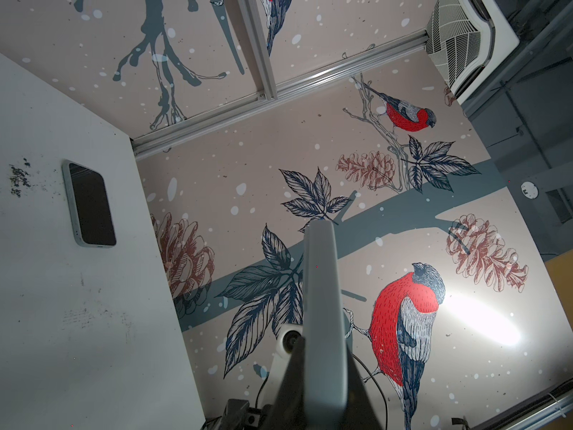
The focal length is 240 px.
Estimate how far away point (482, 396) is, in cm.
62.3
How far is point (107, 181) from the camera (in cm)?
52.2
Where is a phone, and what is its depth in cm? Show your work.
Location: (85, 187)
Opposite edges: (81, 165), (96, 246)
Apparent size = sqrt((96 - 81)^2 + (246 - 165)^2) = 82 px
True size: about 15.2 cm
Distance = focal length * true size / apparent size = 240 * 15.2 / 82 = 44.5 cm
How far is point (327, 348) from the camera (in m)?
0.067
